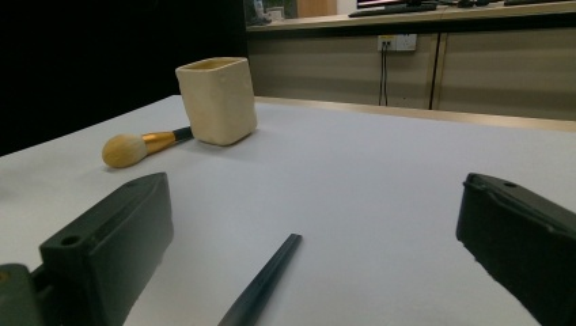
### How far are the gold ferrule located at <159, 140> and the cup located at <215, 78> from each other?
13.0 centimeters.

### Does the cup located at <215, 78> surpass 5 centimeters in width? Return a boolean.
True

### What is the depth value of the cup located at <215, 78>?
36.9 centimeters.

